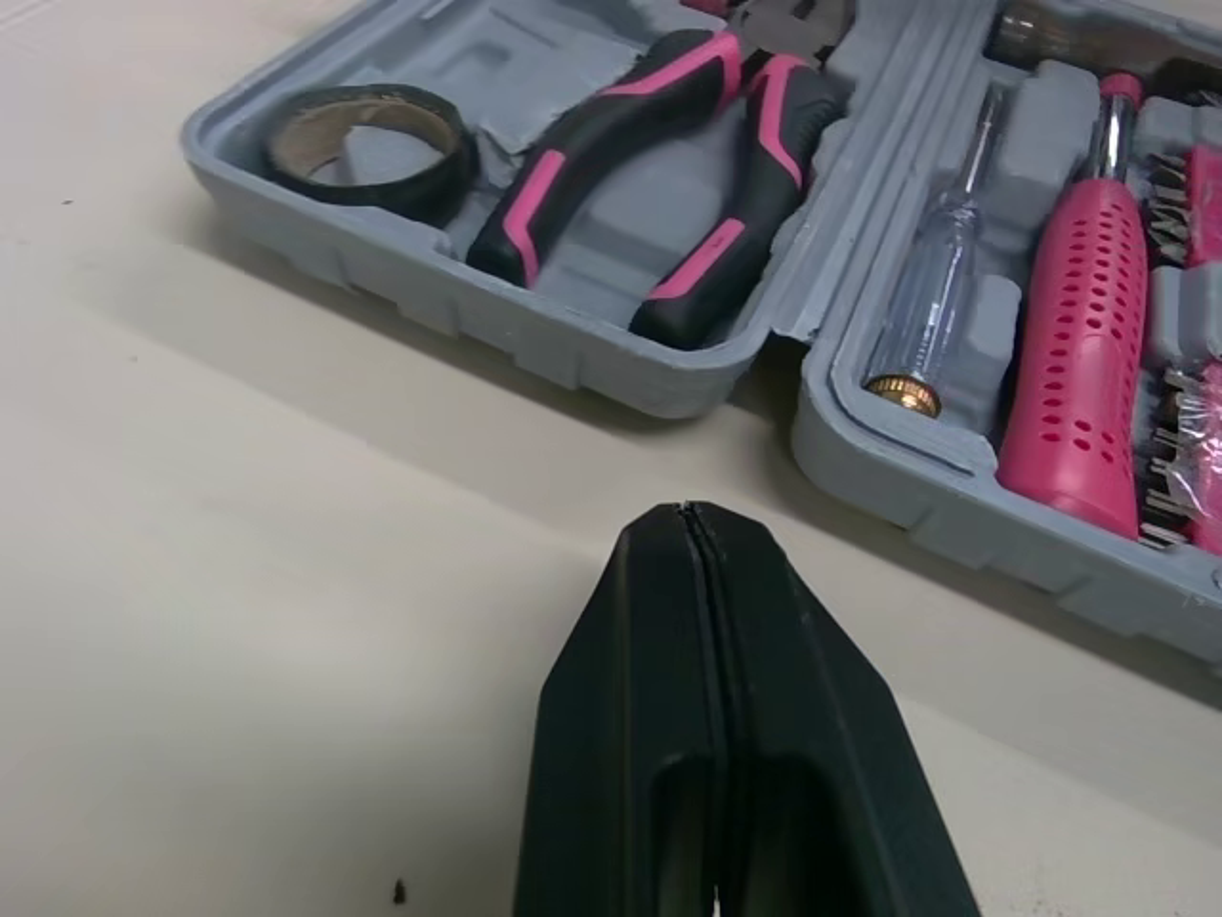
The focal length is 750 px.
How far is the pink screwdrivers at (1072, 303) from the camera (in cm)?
13.7
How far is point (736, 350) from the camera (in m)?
0.123
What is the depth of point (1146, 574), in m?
0.107
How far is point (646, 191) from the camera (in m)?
0.157
